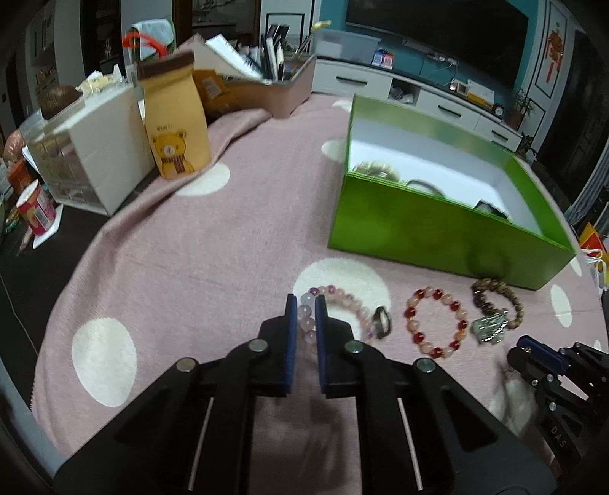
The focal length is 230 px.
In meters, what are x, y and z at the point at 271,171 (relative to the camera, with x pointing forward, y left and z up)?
(0.248, 0.036, 0.077)

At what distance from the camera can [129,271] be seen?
15.4cm

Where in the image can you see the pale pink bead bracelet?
(342, 296)

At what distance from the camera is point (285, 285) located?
16.5cm

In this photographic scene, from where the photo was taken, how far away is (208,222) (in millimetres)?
195

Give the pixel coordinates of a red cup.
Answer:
[36,206]

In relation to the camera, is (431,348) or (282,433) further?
(431,348)

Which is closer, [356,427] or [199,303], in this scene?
[356,427]

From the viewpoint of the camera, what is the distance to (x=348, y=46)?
48.24 inches

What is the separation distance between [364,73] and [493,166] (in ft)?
5.098

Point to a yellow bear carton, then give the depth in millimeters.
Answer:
[173, 117], 180 millimeters

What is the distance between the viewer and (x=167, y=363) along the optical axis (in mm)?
117

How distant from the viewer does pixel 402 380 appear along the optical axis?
0.061 m

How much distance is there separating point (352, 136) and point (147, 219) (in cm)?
28.0

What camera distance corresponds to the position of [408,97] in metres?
1.474

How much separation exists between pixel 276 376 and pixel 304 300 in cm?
9.4

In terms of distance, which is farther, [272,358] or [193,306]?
[193,306]

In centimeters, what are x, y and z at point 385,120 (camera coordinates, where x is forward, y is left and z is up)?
(27.3, -11.0, 16.3)

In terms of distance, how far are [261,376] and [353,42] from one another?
73.97 inches

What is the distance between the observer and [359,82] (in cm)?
141.6

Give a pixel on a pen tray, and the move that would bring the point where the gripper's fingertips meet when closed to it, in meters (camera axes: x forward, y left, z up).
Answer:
(267,88), offset (0.170, 0.058, 0.270)
